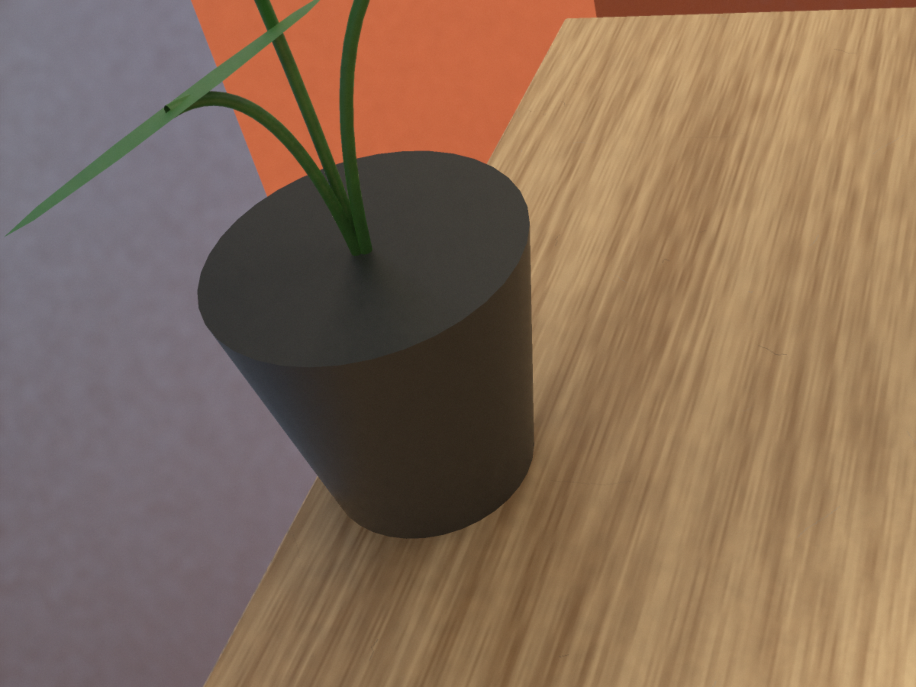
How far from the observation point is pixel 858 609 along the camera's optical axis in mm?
376

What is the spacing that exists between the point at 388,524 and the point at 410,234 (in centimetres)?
10.1

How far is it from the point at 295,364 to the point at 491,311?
0.194ft

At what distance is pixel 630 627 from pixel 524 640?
0.033 meters

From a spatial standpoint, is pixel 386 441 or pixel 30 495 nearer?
pixel 386 441

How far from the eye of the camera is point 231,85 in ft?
7.767

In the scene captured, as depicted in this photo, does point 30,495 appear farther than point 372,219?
Yes

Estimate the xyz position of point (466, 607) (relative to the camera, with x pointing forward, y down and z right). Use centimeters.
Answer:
(40.8, 8.5, 0.3)

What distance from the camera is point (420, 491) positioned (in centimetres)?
41.2

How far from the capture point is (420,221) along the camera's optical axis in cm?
40.3

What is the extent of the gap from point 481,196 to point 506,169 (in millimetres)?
189

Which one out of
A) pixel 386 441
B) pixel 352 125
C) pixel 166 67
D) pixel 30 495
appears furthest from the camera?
pixel 166 67

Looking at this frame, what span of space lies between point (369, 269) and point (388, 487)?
72 millimetres

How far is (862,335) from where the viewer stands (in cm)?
46.0

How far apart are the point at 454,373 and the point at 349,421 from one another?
0.035 m

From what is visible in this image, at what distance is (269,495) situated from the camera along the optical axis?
913 mm

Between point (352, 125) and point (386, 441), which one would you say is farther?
point (386, 441)

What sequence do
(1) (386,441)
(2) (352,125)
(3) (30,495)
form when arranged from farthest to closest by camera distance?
(3) (30,495) > (1) (386,441) > (2) (352,125)

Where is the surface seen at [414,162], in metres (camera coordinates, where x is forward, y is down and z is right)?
(0.431, -0.062, -0.015)

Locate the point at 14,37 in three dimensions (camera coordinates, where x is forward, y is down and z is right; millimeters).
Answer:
(648, -157, -228)

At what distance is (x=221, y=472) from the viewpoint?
33.58 inches

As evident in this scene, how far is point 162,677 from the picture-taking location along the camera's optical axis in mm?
806

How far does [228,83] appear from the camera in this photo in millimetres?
2377
